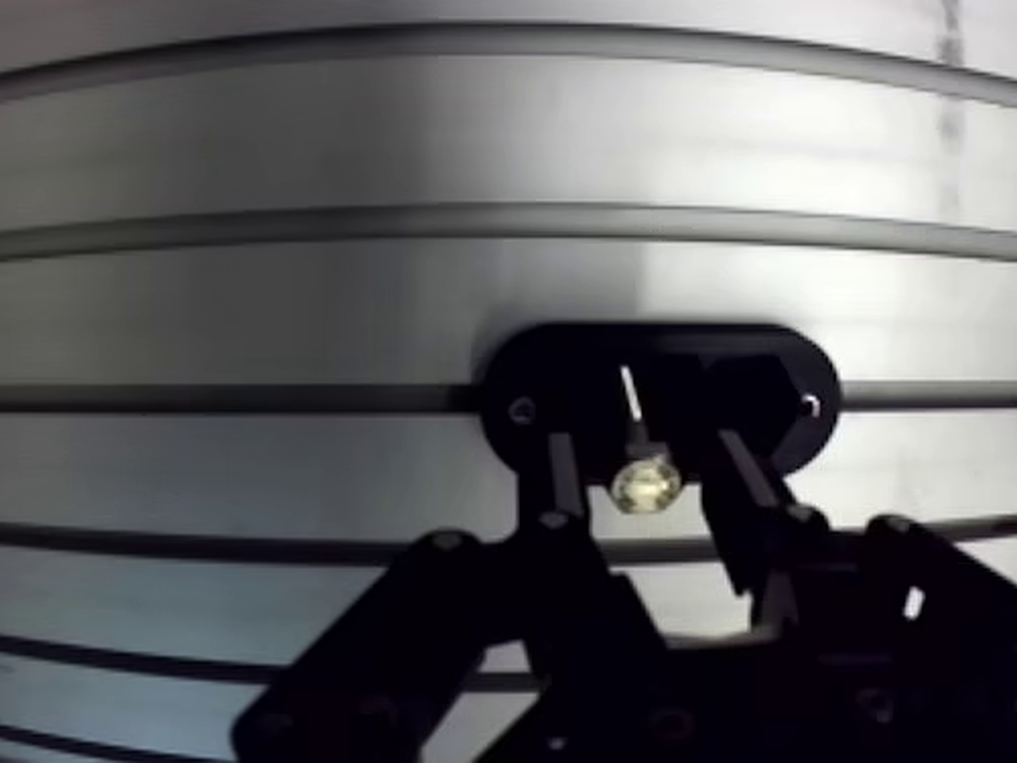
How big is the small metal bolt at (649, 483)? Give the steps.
Real size ≈ 1.6 cm
Edge pixels: (612, 483), (681, 483)
Size in the image = 681 - 612 = 69 px
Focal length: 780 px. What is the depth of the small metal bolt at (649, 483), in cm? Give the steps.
Distance = focal length * real size / size in the image = 780 * 1.6 / 69 = 18.1 cm
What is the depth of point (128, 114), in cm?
19.3
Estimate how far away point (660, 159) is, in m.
0.20
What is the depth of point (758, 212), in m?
0.21
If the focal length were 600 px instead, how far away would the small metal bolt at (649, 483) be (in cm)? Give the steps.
Distance = focal length * real size / size in the image = 600 * 1.6 / 69 = 13.9 cm
